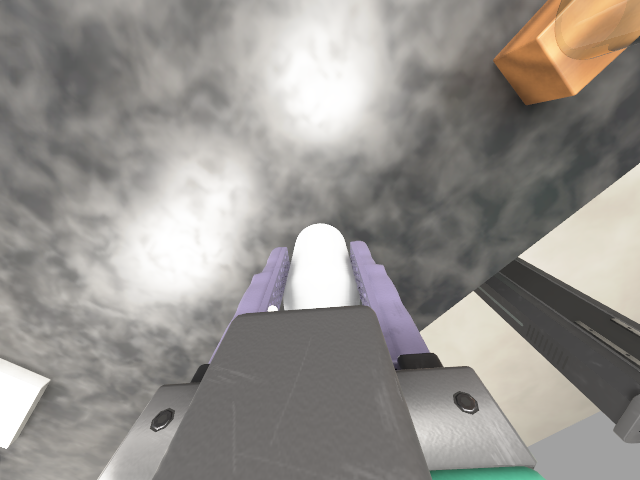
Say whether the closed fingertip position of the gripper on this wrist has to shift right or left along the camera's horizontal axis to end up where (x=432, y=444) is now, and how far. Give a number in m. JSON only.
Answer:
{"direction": "right", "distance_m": 0.022}

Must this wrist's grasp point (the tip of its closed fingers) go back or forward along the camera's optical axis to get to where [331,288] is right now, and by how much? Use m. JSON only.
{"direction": "back", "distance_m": 0.048}

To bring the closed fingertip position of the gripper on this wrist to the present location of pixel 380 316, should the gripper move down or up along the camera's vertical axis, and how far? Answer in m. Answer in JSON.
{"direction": "down", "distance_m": 0.020}

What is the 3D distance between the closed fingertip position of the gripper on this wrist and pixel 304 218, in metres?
0.12

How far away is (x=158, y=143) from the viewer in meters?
0.25

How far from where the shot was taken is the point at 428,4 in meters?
0.20

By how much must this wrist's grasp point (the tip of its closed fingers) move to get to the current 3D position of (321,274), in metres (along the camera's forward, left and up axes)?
(-0.041, -0.001, -0.009)

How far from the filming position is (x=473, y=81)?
0.23m

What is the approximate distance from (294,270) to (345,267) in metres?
0.03

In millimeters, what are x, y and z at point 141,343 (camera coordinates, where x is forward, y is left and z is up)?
(358, 280, -162)

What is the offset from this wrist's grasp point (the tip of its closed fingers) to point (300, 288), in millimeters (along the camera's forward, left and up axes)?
(-44, 10, -16)

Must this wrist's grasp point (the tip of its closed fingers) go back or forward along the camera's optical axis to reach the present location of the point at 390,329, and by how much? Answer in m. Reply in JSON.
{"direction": "back", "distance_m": 0.085}

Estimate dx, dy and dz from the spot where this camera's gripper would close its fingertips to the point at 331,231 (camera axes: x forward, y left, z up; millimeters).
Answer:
(26, -10, 18)

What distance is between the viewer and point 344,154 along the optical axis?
253mm

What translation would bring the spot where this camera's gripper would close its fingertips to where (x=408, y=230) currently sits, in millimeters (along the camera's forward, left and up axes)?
(118, -112, 23)

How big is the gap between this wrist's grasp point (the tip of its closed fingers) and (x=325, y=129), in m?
0.15

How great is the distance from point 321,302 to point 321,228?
0.305 feet

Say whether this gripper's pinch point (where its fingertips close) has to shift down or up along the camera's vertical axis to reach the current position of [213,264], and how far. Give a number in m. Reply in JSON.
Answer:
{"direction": "down", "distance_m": 0.022}

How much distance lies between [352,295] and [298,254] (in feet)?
0.17

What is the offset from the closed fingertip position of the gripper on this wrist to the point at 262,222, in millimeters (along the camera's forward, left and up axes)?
(115, 71, 32)
